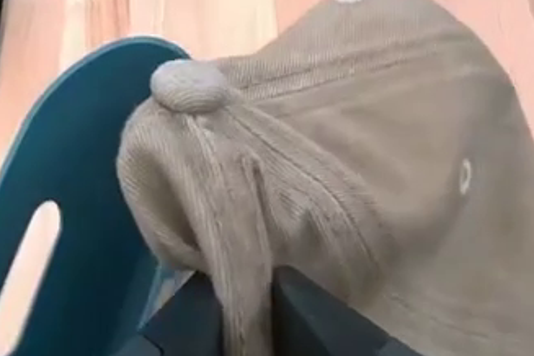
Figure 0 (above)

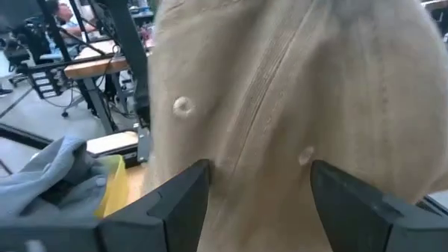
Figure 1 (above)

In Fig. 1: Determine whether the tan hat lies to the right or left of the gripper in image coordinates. right
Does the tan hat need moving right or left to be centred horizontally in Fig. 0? left
